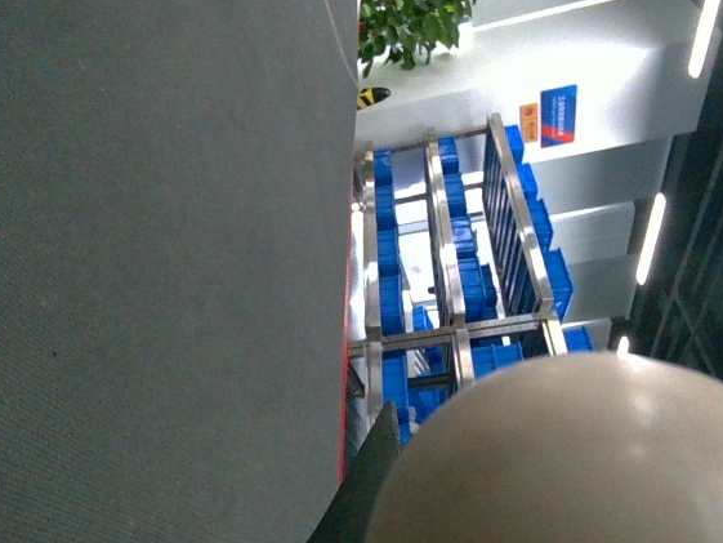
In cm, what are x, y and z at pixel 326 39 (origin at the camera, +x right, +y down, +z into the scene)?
(-6.5, -44.6, 102.3)

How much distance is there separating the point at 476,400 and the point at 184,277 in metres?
0.328

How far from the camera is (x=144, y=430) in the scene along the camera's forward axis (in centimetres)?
29.9

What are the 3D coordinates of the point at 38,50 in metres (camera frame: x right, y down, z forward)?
(-0.168, -0.115, 0.286)

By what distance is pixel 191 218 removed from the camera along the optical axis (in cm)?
40.6

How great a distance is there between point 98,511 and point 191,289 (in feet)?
0.545

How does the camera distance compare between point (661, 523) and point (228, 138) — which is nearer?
point (661, 523)

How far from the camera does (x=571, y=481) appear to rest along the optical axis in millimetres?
66

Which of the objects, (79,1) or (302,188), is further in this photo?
(302,188)

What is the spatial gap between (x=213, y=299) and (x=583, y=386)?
0.368 metres

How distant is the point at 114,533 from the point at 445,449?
250 millimetres

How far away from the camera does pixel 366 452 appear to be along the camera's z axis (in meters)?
0.107

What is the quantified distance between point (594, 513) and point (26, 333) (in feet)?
0.820

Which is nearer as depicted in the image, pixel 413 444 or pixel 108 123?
pixel 413 444

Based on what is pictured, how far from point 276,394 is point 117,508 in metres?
0.234

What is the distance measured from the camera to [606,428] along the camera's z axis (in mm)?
70

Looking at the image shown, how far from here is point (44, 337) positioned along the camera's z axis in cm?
24.6

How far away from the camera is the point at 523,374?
0.084 meters

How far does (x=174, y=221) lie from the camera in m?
0.381

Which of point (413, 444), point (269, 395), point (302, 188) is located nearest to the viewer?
point (413, 444)

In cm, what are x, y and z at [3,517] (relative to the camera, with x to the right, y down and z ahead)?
(-14.2, 9.8, 20.9)

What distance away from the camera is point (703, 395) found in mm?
73

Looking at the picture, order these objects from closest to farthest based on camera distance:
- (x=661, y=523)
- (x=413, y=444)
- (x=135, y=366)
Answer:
(x=661, y=523) < (x=413, y=444) < (x=135, y=366)
